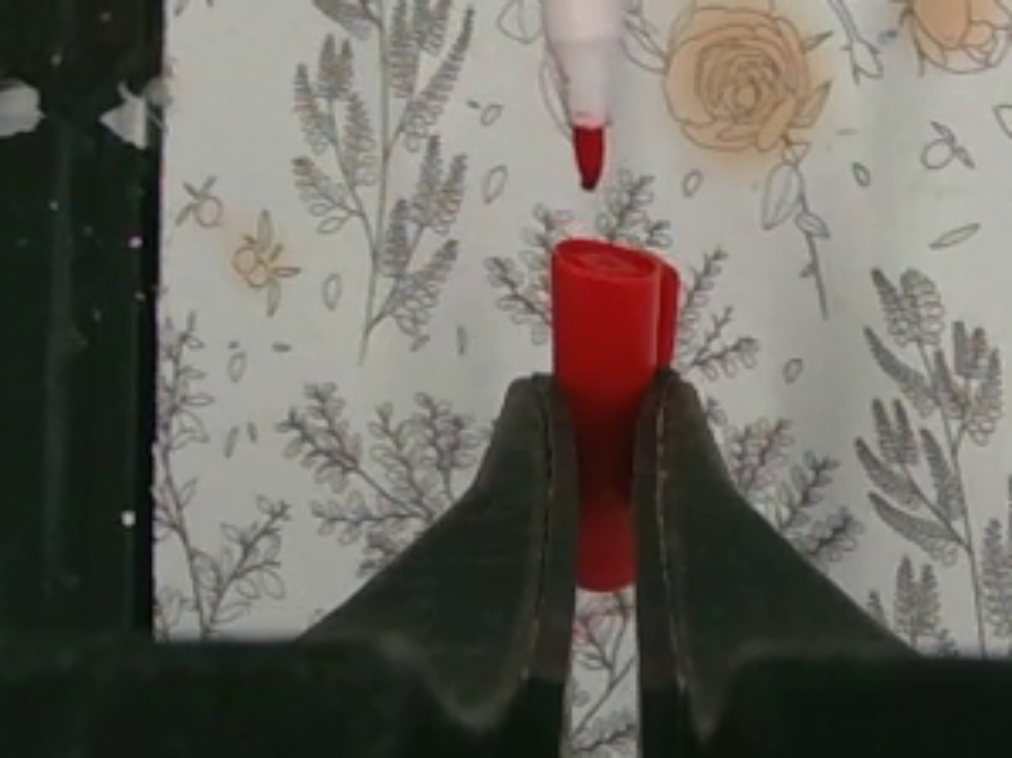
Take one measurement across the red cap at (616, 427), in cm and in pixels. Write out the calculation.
Real size ≈ 4.0 cm
Edge pixels: (616, 245), (616, 590)
Apparent size = 590 − 245 = 345 px
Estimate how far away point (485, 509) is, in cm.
10.5
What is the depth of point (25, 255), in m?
0.267
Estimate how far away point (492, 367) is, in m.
0.241
